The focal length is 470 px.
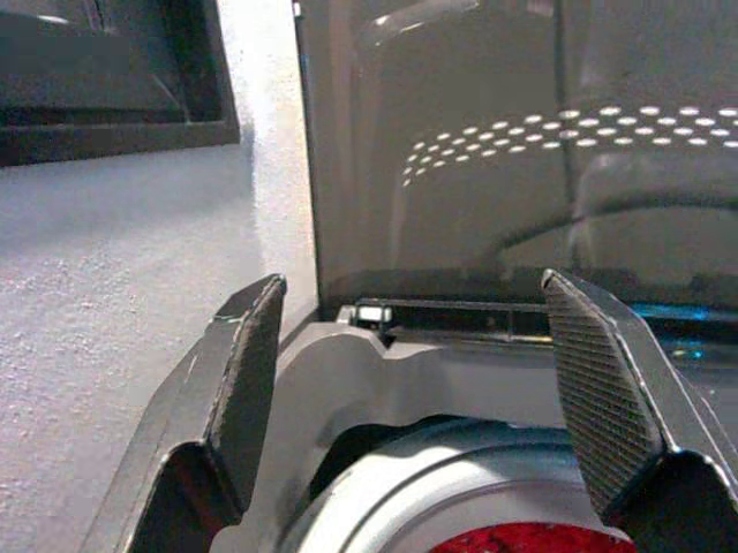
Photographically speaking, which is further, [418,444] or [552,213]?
[418,444]

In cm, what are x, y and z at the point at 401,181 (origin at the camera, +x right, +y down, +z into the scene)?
(2.4, -7.2, 36.7)

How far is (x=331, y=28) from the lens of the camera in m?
0.35

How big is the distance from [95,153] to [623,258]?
0.40 m

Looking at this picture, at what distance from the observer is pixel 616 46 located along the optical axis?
0.30 meters

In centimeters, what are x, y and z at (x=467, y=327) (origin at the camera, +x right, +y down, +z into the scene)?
(7.7, 4.3, 37.3)

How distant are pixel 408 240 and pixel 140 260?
0.23m

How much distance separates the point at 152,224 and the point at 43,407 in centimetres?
16.9

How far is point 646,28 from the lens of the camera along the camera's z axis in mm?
288

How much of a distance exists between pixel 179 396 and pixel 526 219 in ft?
1.04

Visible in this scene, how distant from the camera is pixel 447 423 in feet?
1.42

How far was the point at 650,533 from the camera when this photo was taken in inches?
2.86

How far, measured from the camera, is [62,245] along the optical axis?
34.1 cm

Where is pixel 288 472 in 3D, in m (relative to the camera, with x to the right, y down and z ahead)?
(-0.055, 0.135, 0.316)

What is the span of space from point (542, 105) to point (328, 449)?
0.31 metres

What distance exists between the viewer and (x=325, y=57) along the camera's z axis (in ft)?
1.16

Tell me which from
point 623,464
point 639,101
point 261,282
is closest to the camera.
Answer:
point 623,464

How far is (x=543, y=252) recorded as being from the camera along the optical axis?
1.158 ft

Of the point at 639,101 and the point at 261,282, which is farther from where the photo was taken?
the point at 639,101

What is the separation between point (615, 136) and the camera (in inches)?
12.36

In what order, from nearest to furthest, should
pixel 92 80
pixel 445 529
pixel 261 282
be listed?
1. pixel 261 282
2. pixel 92 80
3. pixel 445 529

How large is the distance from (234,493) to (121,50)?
45.8cm

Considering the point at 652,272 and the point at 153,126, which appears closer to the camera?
the point at 652,272
